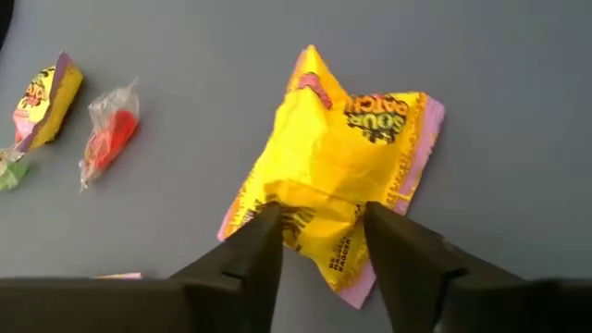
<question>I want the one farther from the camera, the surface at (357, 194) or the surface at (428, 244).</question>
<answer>the surface at (357, 194)</answer>
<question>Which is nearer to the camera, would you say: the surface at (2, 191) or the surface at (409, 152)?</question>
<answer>the surface at (409, 152)</answer>
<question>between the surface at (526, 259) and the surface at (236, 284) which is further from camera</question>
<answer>the surface at (526, 259)</answer>
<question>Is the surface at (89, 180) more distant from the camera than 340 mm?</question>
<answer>no</answer>
